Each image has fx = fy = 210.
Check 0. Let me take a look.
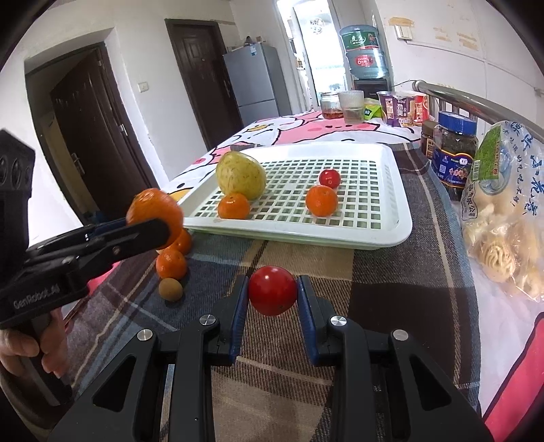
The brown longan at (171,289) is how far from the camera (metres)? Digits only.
0.195

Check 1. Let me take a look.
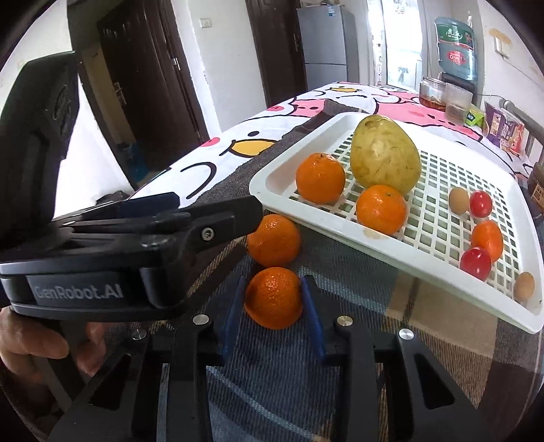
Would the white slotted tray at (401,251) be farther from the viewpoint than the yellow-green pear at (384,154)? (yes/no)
No

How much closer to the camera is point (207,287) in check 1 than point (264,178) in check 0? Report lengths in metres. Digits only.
0.131

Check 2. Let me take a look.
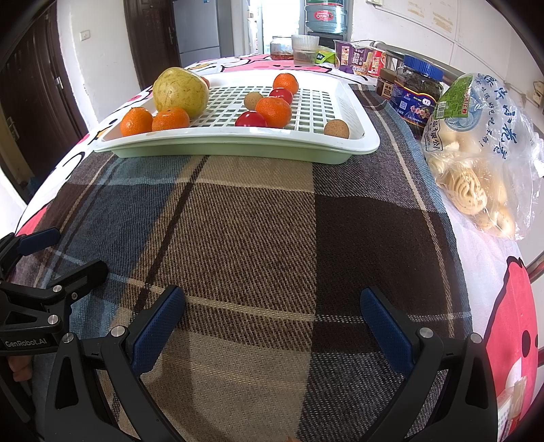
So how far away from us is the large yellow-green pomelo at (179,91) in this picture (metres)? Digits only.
0.179

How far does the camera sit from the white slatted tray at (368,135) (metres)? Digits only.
0.153

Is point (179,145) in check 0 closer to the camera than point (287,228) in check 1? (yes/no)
No

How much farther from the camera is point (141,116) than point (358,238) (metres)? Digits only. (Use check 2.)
0.052

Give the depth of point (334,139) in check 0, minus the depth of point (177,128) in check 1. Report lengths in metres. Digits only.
-1.140

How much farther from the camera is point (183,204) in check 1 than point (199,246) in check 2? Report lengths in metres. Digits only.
0.115

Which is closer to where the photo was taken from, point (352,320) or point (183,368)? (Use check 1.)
point (183,368)

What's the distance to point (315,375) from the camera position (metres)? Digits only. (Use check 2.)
0.084

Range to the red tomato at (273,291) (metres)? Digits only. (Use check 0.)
0.108

